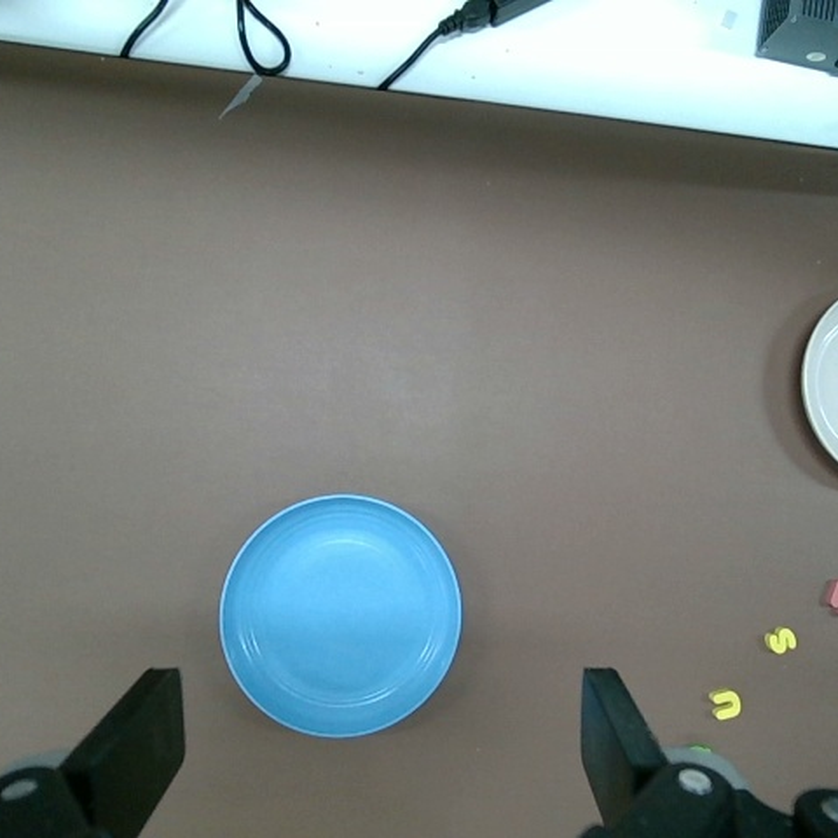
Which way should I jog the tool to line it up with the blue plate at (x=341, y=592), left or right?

left

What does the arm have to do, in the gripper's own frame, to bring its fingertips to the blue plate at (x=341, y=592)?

62mm to the left, 114mm down, 401mm forward

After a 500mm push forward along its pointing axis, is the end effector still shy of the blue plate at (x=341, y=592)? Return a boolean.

false

